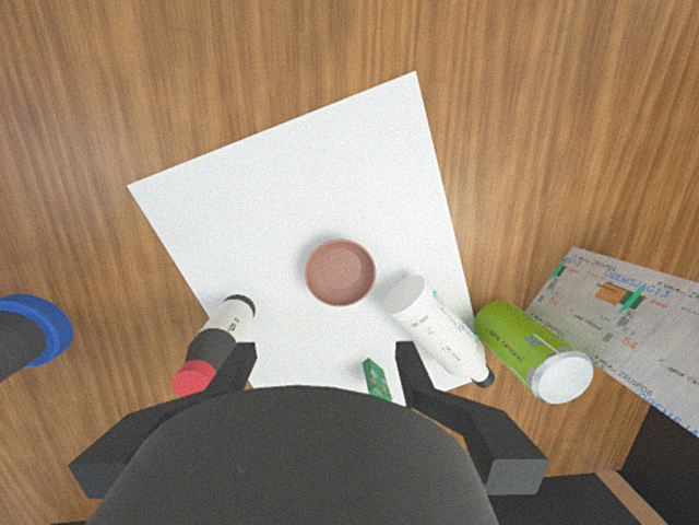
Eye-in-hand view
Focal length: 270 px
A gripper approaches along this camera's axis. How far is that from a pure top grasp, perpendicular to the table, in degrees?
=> Around 19°.
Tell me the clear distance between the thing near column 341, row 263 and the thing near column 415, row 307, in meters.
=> Around 0.027m.
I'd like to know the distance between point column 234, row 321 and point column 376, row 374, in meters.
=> Around 0.198m.
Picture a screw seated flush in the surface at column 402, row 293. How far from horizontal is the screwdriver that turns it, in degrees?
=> Around 0°.
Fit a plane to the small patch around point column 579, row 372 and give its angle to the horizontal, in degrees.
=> Around 0°.
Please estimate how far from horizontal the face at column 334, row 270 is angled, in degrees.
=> Around 0°.
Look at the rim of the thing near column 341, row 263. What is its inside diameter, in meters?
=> Around 0.081m.
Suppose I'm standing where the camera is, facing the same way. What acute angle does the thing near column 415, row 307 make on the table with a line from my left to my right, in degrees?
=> Around 47°.
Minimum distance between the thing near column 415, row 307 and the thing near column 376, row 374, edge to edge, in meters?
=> Around 0.071m.
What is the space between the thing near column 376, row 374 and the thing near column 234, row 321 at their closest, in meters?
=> Around 0.166m.
